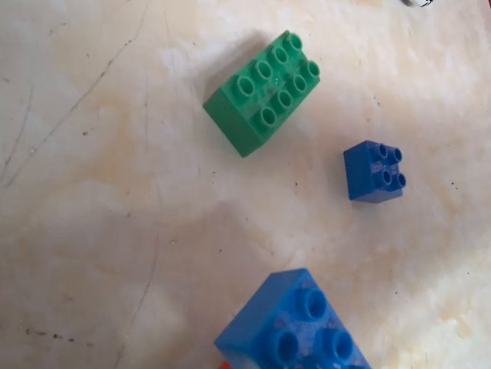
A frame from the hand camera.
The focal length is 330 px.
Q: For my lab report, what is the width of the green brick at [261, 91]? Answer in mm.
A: Just about 31 mm.
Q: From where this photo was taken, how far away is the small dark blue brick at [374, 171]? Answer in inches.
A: 8.2 in from the camera.
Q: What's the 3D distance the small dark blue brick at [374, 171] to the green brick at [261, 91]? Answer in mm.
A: 88 mm
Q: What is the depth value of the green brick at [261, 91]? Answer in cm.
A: I'd say 16.3 cm.
